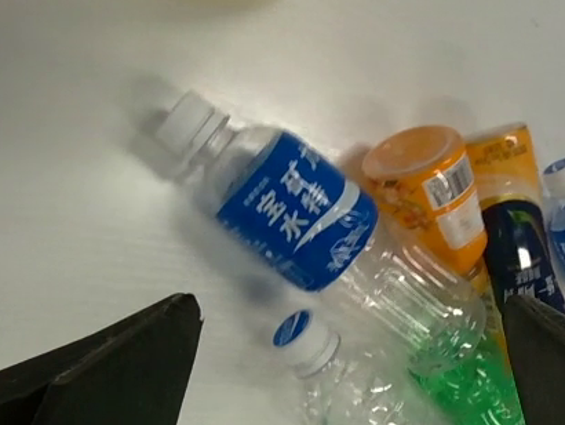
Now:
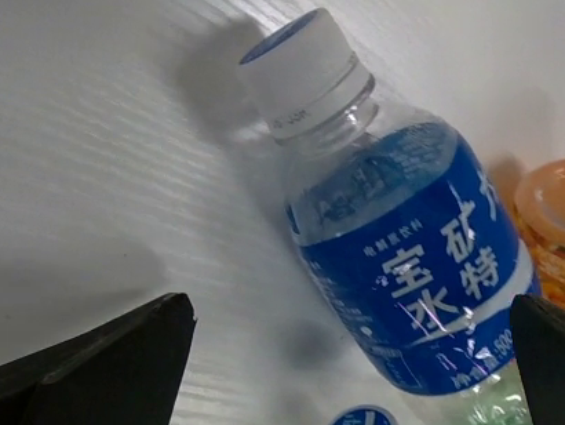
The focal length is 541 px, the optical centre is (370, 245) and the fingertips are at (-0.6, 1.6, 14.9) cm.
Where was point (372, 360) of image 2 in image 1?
[287, 279]
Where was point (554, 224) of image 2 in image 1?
[383, 170]
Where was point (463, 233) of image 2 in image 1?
[294, 178]
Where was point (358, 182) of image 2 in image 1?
[235, 171]
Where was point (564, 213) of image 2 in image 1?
[388, 162]
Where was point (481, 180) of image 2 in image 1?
[301, 151]
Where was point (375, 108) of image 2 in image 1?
[232, 131]
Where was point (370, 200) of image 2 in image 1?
[241, 177]
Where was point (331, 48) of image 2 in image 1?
[198, 108]
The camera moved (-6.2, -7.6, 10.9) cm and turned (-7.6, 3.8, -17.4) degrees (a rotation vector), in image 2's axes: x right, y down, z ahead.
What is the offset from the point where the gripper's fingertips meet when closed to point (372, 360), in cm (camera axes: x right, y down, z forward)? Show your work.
Same point in image 1: (287, 279)
Lens distortion: small
Corrected for the turn = (287, 279) rotated by (7.6, -3.8, 17.4) degrees = (254, 176)
Shift in y = 176 - 360 = -184 px
Pixels from centre = 176 - 245 = -69 px
Depth = (focal length * move down - pixels from centre * move ahead) / shift = (541 * (-7.6) - (-69) * 10.9) / (-184) = (-4111.6 - (-752.1)) / (-184) = -3359.5 / (-184) = 18.3 cm
Right of the camera = (x - centre x) * depth / focal length = (372 - 370) * 18.3 / 541 = 0.1 cm
Down from the camera = (y - centre y) * depth / focal length = (360 - 245) * 18.3 / 541 = 3.9 cm
Offset = (right, down, depth) - fingertips = (0.1, 3.9, 18.3) - (-0.6, 1.6, 14.9) = (0.7, 2.3, 3.4) cm
Would closing now pinch that exact spot? no
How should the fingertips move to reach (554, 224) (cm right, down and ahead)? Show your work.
Same point in image 1: (383, 170)
Lens distortion: small
Corrected for the turn = (383, 170) rotated by (7.6, -3.8, 17.4) degrees = (381, 98)
Shift in x = 381 - 554 = -173 px
Pixels from centre = 381 - 370 = 11 px
Depth = (focal length * move right - pixels from centre * move ahead) / shift = (541 * (-6.2) - 11 * 10.9) / (-173) = (-3354.2 - 119.9) / (-173) = -3474.1 / (-173) = 20.1 cm
Right of the camera = (x - centre x) * depth / focal length = (554 - 370) * 20.1 / 541 = 6.8 cm
Down from the camera = (y - centre y) * depth / focal length = (224 - 245) * 20.1 / 541 = -0.8 cm
Offset = (right, down, depth) - fingertips = (6.8, -0.8, 20.1) - (-0.6, 1.6, 14.9) = (7.4, -2.4, 5.2) cm
Would closing now pinch that exact spot? no
